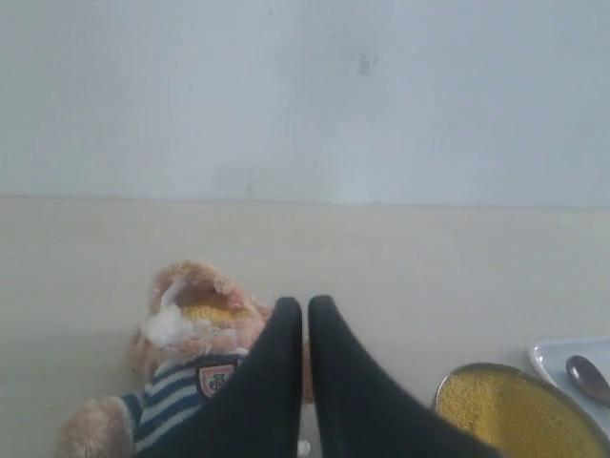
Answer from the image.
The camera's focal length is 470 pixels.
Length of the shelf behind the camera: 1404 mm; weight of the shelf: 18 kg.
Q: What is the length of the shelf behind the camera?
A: 1404 mm
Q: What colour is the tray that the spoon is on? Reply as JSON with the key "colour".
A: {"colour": "white"}
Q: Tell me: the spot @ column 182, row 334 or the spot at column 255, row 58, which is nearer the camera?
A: The spot @ column 182, row 334
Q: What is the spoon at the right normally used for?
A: A spoon is normally used for eating, stirring or scooping food.
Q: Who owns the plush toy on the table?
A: The photo can't show who owns it.
